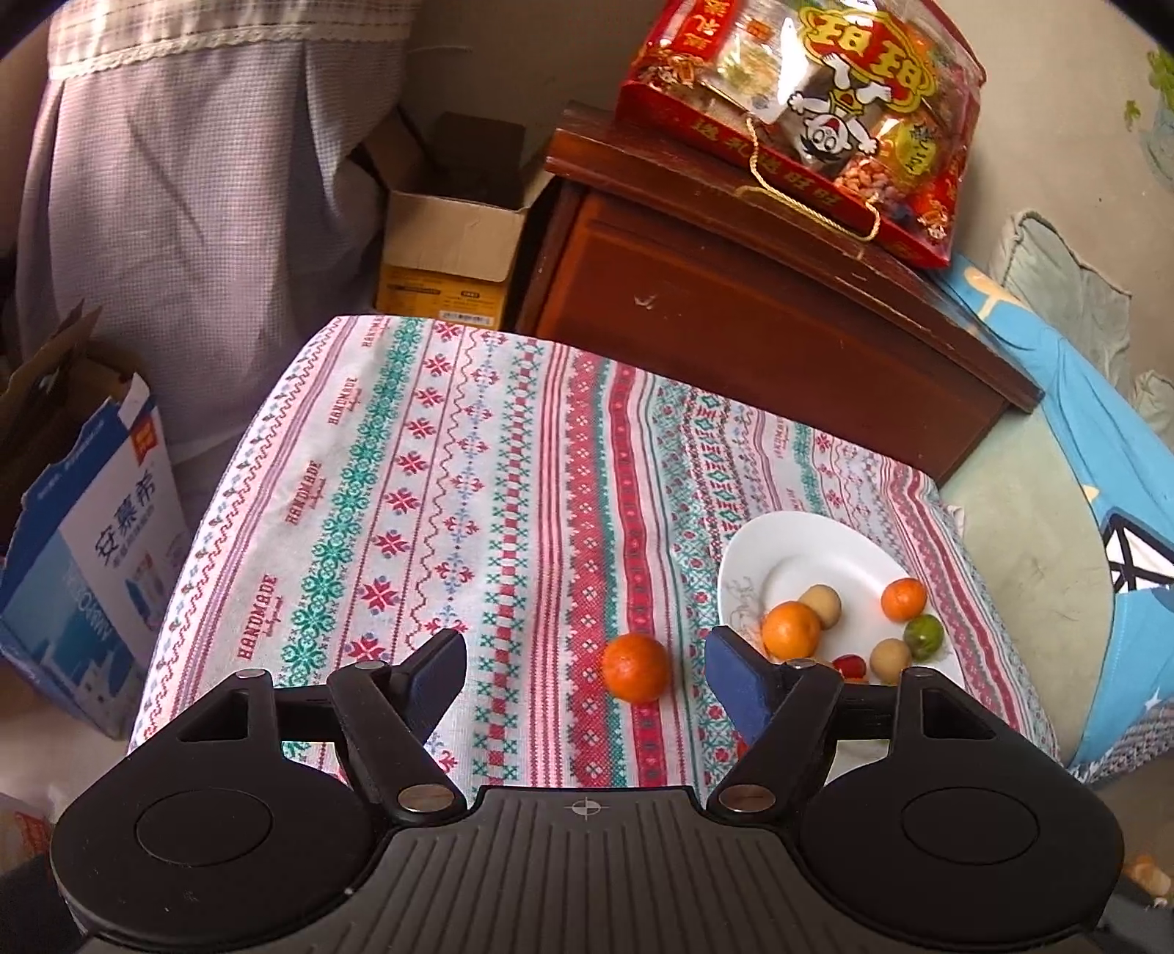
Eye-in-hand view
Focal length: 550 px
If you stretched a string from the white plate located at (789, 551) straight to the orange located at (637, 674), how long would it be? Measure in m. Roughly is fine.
Just about 0.16 meters.

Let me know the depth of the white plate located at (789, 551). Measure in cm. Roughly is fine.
Looks like 33 centimeters.

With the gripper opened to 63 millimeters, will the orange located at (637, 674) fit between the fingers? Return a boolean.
true

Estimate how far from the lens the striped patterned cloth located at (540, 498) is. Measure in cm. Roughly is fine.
It's about 30 centimeters away.

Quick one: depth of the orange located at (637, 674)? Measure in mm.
Roughly 224 millimeters.

